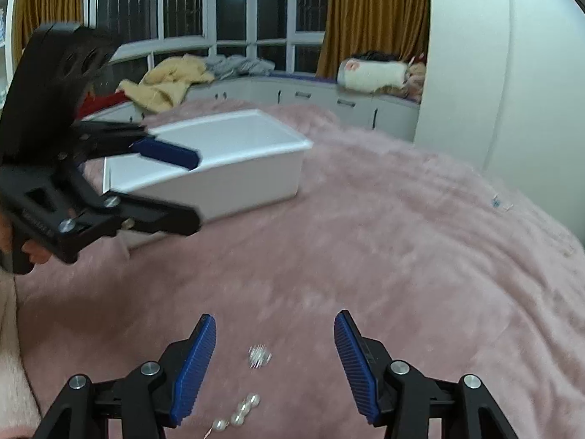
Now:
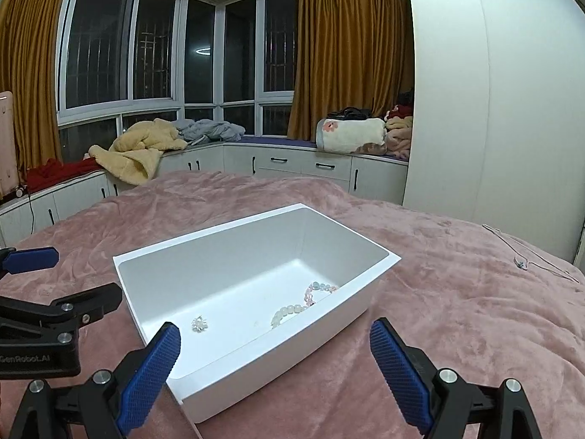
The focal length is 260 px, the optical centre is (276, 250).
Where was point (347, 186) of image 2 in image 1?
[365, 123]
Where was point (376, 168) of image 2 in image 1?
[394, 109]
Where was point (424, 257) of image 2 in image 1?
[383, 172]
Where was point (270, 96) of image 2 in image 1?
[302, 36]
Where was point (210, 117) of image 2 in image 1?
[242, 54]
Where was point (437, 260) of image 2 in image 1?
[397, 176]
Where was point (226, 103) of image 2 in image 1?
[259, 41]
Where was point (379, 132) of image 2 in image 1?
[399, 75]
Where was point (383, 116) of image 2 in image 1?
[408, 61]
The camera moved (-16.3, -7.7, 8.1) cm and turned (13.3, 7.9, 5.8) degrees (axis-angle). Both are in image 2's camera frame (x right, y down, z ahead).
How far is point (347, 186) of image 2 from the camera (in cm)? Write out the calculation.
Match in image 1: (365, 123)
Lens distortion: too large to triangulate
Estimated depth ≈ 163.0 cm
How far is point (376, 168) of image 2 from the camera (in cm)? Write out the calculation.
Match in image 1: (394, 109)
Lens distortion: too large to triangulate
Estimated depth ≈ 147.7 cm
